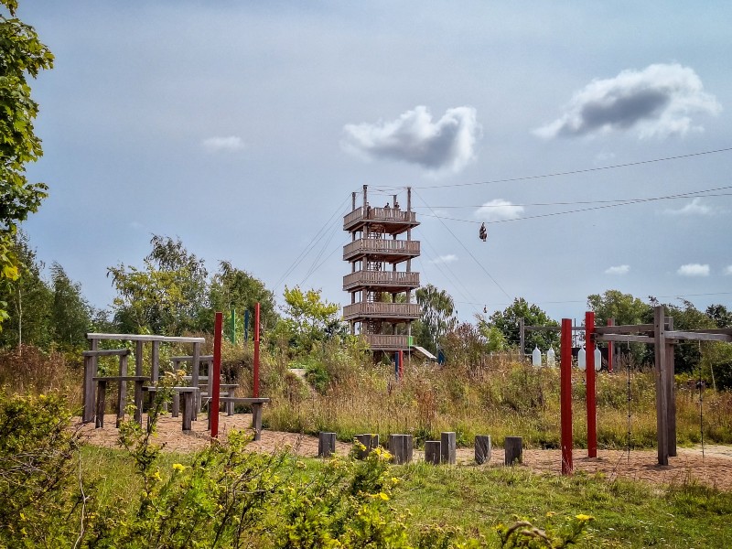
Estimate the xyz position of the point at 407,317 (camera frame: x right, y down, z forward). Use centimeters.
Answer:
(233, 239, 4288)

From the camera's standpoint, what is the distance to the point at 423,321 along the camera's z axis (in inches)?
2415

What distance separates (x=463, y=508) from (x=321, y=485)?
8.86ft

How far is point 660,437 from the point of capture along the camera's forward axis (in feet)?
32.8

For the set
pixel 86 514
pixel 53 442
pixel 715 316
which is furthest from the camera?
pixel 715 316

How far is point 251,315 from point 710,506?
29.9 meters

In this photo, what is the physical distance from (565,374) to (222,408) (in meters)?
9.68

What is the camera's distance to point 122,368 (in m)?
12.6

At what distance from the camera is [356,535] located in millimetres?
3402

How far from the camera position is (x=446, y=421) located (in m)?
12.1

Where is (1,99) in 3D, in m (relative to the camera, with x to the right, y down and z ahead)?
(-4.20, -2.02, 8.81)

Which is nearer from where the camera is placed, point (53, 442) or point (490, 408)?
point (53, 442)

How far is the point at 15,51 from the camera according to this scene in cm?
968

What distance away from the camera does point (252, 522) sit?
3961mm

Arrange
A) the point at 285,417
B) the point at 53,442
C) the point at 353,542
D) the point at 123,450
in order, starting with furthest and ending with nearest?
the point at 285,417 > the point at 123,450 > the point at 53,442 > the point at 353,542

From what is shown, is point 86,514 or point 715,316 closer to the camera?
point 86,514

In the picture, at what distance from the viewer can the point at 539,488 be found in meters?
7.84

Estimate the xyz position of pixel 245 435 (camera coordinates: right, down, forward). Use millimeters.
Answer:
(-723, 965, 4594)

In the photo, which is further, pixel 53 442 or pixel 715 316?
pixel 715 316

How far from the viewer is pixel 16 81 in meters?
8.99

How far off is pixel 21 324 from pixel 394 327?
2101cm

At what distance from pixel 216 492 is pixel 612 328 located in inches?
321

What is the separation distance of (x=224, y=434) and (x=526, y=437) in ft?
15.3
